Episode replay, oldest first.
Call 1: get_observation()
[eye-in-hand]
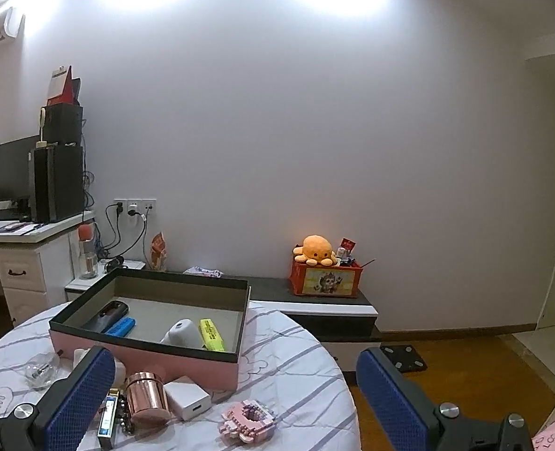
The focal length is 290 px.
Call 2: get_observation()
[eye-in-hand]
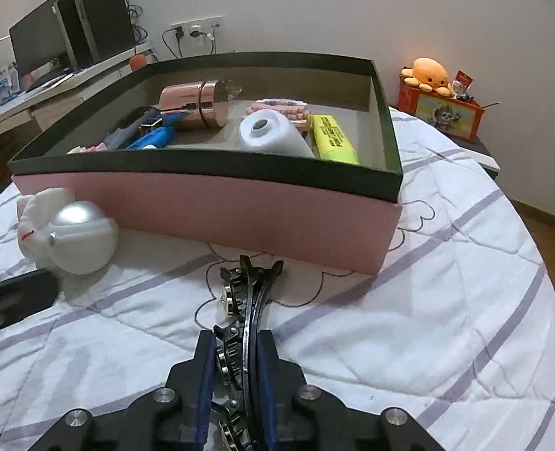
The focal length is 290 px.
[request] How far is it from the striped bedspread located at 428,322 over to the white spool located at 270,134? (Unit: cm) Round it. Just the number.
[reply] 11
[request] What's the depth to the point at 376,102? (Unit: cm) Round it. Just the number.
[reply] 20
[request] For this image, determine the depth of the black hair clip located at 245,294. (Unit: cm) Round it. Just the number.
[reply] 13
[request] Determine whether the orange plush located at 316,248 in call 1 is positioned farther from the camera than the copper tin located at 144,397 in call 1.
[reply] yes
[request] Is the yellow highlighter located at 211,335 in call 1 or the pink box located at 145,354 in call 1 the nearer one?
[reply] pink box
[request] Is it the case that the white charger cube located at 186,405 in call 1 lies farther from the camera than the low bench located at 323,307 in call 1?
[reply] no
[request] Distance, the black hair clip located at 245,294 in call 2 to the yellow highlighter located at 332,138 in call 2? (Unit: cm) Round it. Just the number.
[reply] 13
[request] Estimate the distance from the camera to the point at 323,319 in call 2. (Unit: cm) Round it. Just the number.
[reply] 12
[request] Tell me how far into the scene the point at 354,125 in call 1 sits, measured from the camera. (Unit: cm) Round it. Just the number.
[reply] 141
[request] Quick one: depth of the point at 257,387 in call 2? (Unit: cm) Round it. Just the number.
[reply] 9
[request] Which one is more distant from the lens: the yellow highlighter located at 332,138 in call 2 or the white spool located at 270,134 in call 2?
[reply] yellow highlighter
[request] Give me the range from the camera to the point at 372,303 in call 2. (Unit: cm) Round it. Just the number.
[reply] 13
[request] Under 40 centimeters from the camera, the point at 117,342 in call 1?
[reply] yes
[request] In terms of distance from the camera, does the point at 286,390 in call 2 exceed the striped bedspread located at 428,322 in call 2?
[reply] no
